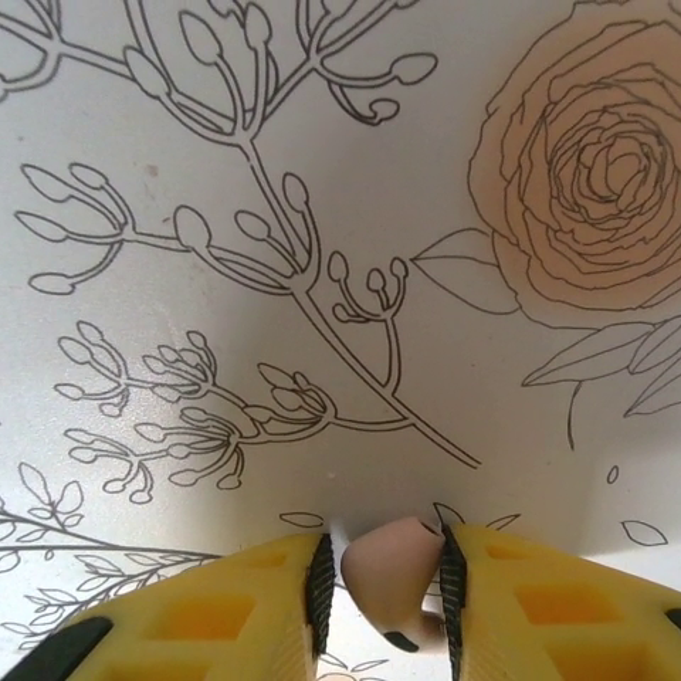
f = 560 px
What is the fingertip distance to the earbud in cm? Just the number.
0.6
